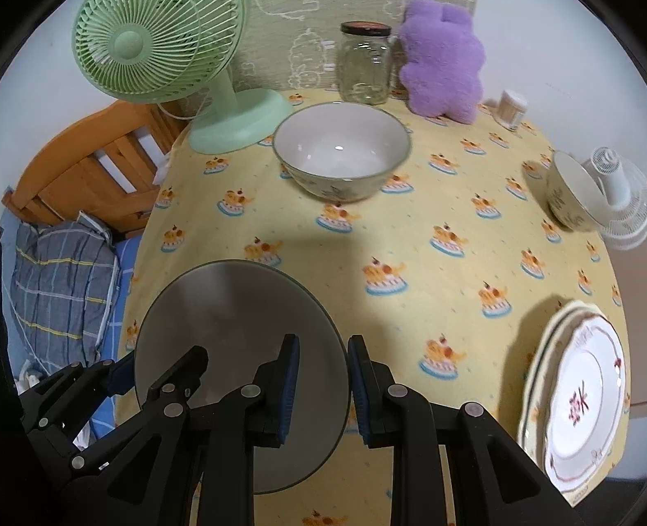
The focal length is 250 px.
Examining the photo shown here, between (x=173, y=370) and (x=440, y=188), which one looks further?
(x=440, y=188)

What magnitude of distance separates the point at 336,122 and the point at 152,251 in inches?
9.94

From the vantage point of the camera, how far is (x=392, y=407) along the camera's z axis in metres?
0.070

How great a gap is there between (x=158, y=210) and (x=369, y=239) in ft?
0.862

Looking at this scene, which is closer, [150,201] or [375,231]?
[375,231]

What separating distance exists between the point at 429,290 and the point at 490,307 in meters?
0.067

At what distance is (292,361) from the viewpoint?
0.097 meters

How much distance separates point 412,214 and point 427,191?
0.134 ft

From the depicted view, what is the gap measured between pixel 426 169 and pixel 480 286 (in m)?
0.153

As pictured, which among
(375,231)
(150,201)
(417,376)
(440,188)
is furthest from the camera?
(150,201)

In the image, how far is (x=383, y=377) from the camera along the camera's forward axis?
85 mm

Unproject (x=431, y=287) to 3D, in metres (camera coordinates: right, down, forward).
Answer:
(0.098, 0.021, 0.214)

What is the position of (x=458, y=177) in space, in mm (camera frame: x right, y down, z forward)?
(167, -108, 271)

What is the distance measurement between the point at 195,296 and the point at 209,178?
21.3 cm

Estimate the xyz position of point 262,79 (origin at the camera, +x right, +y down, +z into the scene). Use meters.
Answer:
(-0.111, -0.341, 0.367)

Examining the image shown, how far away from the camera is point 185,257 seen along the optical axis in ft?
0.787

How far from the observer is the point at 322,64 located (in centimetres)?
34.8

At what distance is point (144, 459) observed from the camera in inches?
1.66

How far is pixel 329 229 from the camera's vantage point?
0.245 m

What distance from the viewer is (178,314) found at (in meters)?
0.130

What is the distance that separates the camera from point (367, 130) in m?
0.240

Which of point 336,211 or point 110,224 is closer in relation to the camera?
point 336,211

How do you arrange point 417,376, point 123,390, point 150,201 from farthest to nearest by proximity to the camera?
point 150,201 > point 417,376 > point 123,390
